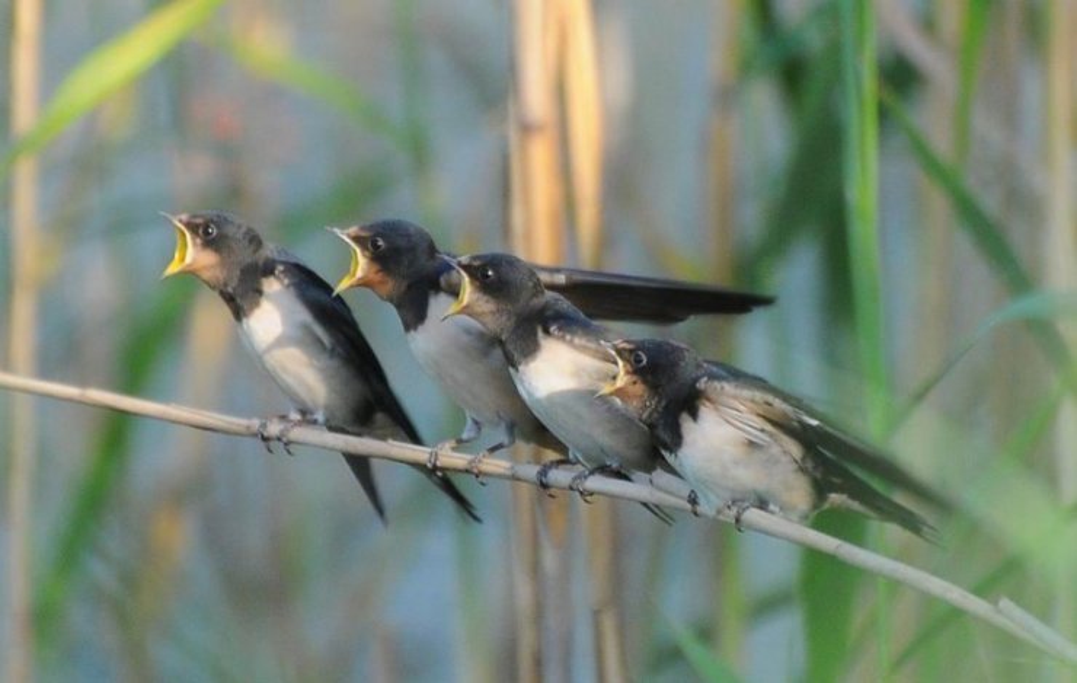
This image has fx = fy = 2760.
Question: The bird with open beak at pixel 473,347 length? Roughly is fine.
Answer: 16 centimetres

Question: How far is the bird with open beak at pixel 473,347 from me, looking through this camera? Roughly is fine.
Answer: 107 centimetres

